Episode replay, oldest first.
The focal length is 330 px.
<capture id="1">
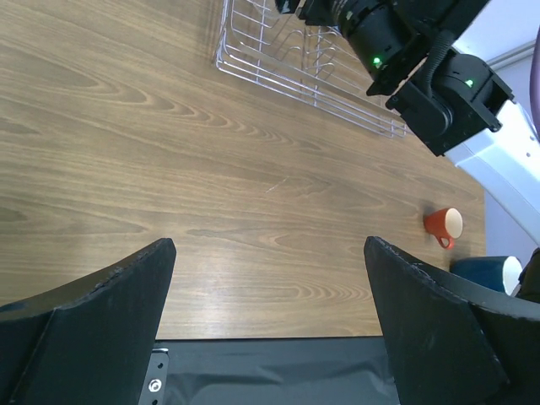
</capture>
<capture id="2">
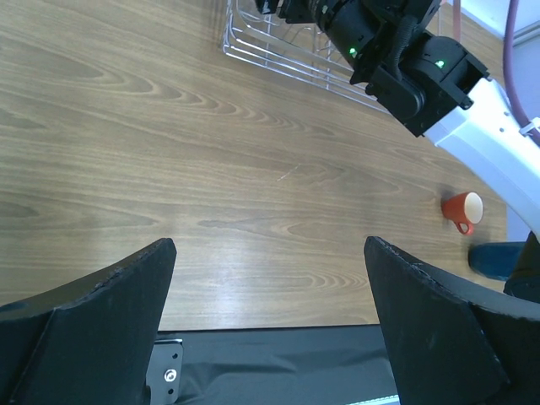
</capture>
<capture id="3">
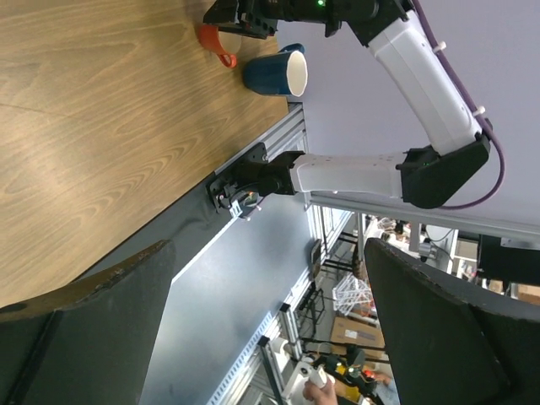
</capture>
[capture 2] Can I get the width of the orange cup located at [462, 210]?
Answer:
0.067 m, roughly.
